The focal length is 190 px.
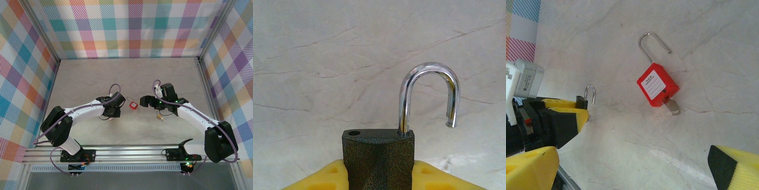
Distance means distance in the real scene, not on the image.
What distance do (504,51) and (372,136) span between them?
0.352 ft

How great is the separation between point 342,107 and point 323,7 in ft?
0.213

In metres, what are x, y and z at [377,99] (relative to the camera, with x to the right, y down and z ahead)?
(-0.002, 0.003, 0.127)

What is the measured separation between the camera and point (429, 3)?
0.401 feet

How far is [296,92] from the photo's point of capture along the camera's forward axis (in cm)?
12.6

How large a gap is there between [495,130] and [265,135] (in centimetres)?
15.9

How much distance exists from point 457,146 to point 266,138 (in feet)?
0.437

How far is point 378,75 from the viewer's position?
126mm

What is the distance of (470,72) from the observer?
0.127m

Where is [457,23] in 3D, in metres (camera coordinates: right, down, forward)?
(0.051, -0.046, 0.124)

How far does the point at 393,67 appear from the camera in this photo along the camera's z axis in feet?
0.412

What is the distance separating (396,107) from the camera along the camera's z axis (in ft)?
0.420

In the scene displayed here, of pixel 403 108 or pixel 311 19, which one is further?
pixel 311 19

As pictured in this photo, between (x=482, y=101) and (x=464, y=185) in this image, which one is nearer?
(x=464, y=185)

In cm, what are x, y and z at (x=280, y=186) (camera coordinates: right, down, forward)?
(-7.1, 6.5, 13.2)

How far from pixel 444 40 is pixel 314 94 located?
0.093 metres

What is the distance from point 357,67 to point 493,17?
94mm

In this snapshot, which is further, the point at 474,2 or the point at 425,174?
the point at 474,2

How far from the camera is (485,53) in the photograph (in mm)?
126

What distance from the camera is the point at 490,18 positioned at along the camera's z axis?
4.87 inches

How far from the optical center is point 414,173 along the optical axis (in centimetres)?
7.7
